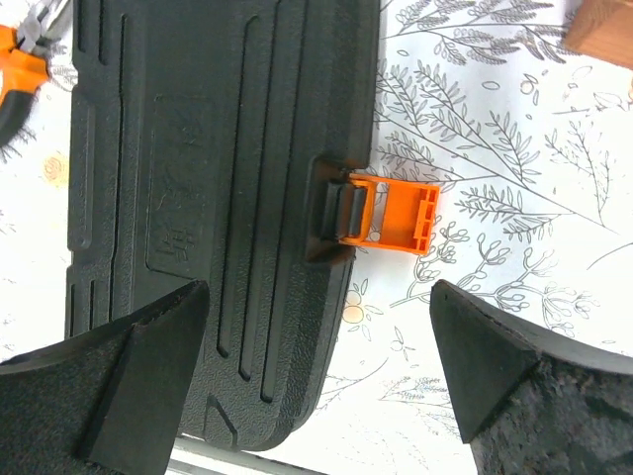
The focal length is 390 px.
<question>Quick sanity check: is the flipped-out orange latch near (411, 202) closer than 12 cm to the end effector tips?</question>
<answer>Yep</answer>
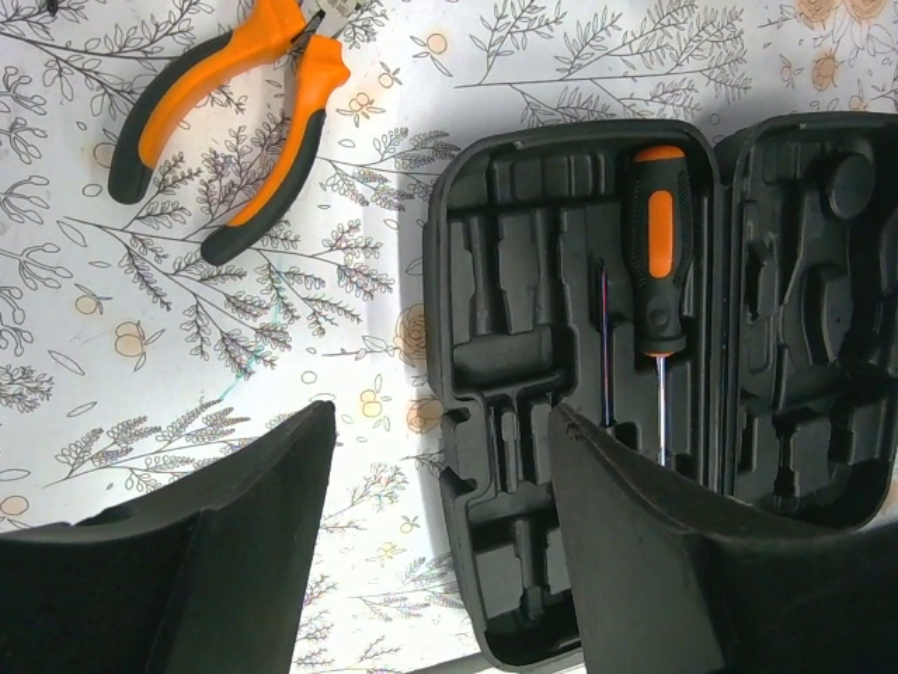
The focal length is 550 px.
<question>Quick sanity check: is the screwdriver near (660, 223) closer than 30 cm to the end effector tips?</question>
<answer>Yep</answer>
